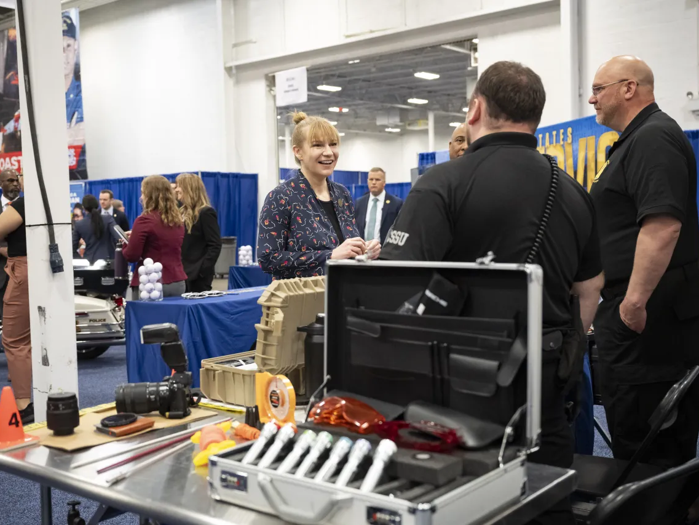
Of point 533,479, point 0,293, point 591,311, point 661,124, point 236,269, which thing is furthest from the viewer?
point 236,269

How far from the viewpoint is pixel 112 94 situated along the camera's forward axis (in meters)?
13.2

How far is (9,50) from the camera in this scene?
12.9 m

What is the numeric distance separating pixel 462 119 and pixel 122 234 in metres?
18.2

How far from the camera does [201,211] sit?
539cm

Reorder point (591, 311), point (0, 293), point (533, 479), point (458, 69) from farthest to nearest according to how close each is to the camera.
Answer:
point (458, 69) → point (0, 293) → point (591, 311) → point (533, 479)

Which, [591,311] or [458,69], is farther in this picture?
[458,69]

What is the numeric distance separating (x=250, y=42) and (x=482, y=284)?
10837 millimetres

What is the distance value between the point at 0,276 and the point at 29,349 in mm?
847

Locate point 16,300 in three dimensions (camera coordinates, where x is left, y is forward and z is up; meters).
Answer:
(1.97, 4.30, -0.23)

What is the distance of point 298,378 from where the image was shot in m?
1.89

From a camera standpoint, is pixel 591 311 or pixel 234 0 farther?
pixel 234 0

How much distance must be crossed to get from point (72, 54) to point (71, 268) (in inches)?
372

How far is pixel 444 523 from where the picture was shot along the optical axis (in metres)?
0.98

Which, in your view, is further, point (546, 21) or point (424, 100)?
point (424, 100)

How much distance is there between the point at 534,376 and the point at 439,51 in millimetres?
12836

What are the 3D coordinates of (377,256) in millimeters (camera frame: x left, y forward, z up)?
(-65, 1727, 13)

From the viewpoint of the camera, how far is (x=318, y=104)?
1980 cm

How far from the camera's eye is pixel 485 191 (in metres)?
1.44

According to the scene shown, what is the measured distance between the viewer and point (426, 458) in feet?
3.58

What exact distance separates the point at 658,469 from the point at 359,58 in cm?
901

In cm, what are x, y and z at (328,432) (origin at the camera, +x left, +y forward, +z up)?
(3, 121, -28)

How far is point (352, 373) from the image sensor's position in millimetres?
1420
